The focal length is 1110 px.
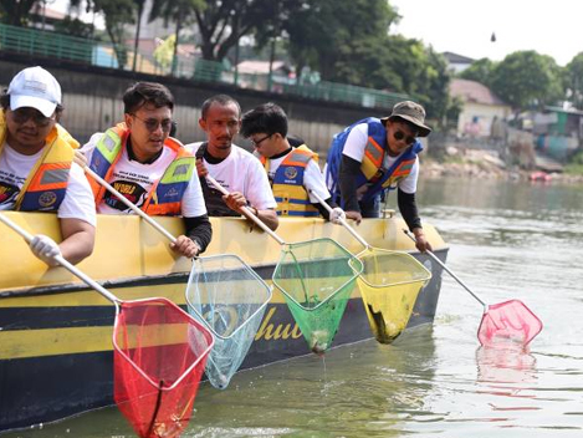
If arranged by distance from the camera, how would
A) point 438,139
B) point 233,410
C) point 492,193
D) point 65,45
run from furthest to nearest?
point 438,139, point 492,193, point 65,45, point 233,410

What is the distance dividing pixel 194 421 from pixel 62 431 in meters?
0.85

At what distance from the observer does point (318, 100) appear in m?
51.3

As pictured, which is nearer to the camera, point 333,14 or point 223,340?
point 223,340

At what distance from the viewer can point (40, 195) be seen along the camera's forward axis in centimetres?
531

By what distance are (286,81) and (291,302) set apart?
53.0 metres

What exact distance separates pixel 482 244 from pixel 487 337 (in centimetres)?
1040

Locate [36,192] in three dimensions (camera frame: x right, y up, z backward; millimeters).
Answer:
(-1225, 129, -5293)

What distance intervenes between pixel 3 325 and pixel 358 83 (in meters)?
52.4

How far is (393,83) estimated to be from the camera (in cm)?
5738

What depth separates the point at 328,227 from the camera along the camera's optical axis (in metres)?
8.36

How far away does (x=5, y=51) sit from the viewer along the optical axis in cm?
3433

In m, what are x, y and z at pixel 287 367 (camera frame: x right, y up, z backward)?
(-0.03, -1.02, -7.62)

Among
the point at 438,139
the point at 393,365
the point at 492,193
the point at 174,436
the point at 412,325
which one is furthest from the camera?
the point at 438,139

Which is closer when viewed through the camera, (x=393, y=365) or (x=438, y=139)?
(x=393, y=365)

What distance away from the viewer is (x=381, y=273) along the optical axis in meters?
8.21

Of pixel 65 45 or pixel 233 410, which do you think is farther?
pixel 65 45

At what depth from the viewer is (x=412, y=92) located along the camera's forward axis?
196 ft

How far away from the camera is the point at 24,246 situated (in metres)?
5.13

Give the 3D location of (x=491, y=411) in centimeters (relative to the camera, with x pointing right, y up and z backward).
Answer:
(123, -118, -686)

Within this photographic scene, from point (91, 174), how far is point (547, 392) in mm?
3465

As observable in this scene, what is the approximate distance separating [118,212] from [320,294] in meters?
1.66

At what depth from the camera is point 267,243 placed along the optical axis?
7.37 metres
